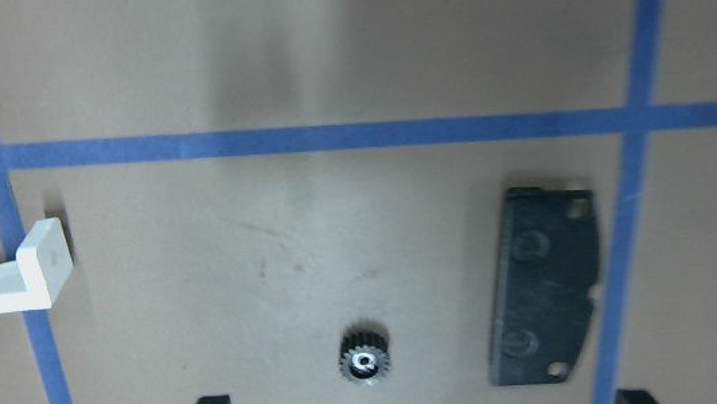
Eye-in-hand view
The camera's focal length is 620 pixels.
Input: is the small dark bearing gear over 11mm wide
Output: Yes.
